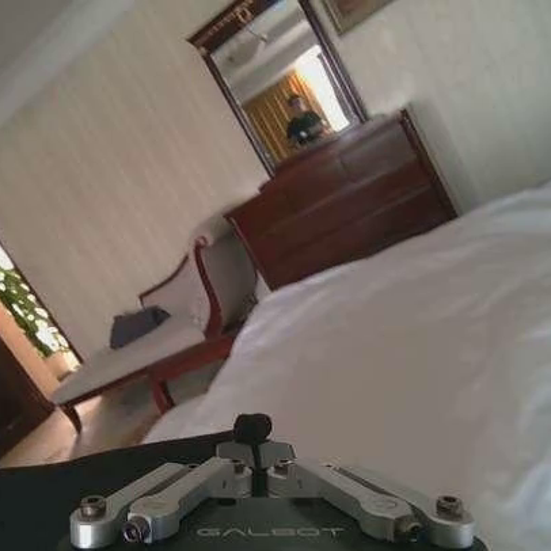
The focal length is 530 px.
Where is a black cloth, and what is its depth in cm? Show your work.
Position in the image: (300, 128)
Opposite edges: (286, 134), (321, 122)
Span in pixels = sqrt((321 - 286)^2 + (134 - 122)^2) = 37 px
Real span ≈ 22.1 cm
Distance = focal length * real span / span in pixels = 530 * 22.1 / 37 = 316.6 cm
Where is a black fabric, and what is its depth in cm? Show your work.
Position in the image: (130, 326)
Opposite edges: (110, 336), (163, 309)
Span in pixels = sqrt((163 - 110)^2 + (336 - 309)^2) = 59 px
Real span ≈ 46.4 cm
Distance = focal length * real span / span in pixels = 530 * 46.4 / 59 = 416.8 cm
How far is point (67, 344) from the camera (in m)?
4.794
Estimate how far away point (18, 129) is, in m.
3.983
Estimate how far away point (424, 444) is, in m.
0.665
